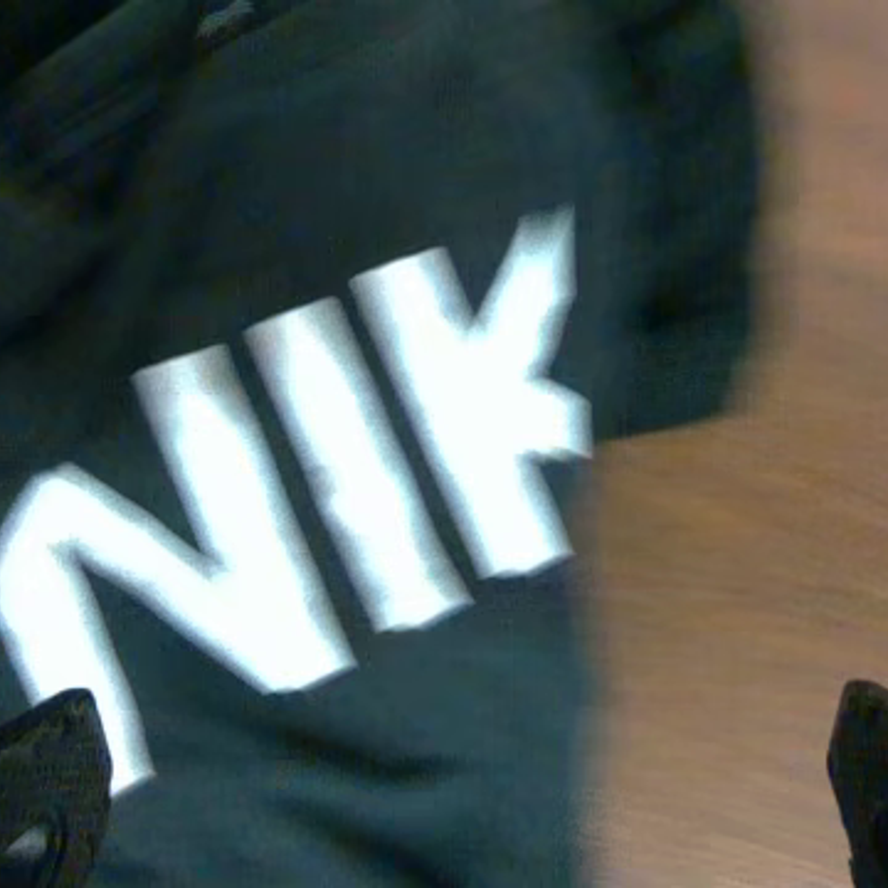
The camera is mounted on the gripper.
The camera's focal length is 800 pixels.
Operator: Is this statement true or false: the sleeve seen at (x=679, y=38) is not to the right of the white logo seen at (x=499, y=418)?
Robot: False
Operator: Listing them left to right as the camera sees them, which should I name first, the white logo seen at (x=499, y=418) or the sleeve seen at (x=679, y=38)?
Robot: The white logo
